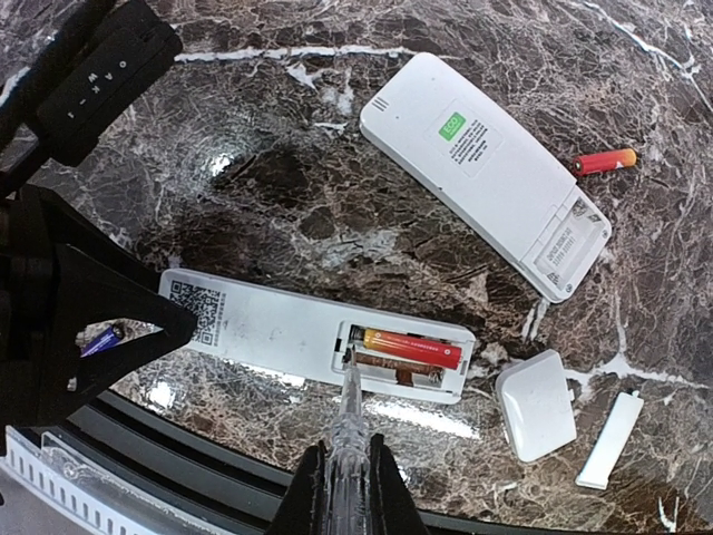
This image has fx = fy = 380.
- What depth would a depth sensor at the camera report for the surface at (491, 203) in mm? A rough figure will do. Use a full sentence.
- The image puts the surface at (491, 203) at a depth of 164 millimetres.
- please estimate depth for the surface at (506, 459)
Answer in mm. A rough figure will do. Use a full sentence.
- The distance from the camera to the surface at (506, 459) is 180 millimetres.
- How far away from the viewer does the surface at (238, 237) sit in mm? A rough figure will do. Use a full sentence.
- From where the picture was taken, the surface at (238, 237) is about 185 millimetres away.
- please estimate depth for the surface at (165, 264)
Answer in mm. A rough figure will do. Use a full sentence.
- The estimated depth of the surface at (165, 264) from the camera is 187 millimetres.
- For this image, determine the depth of the surface at (217, 426). Answer in mm. A rough figure will do. Use a full sentence.
- From where the picture was taken, the surface at (217, 426) is about 185 millimetres away.
- Tell me the distance from the viewpoint to the surface at (480, 275). Answer in mm. A rough figure will do. Use a full sentence.
- The distance between the lens and the surface at (480, 275) is 181 millimetres.
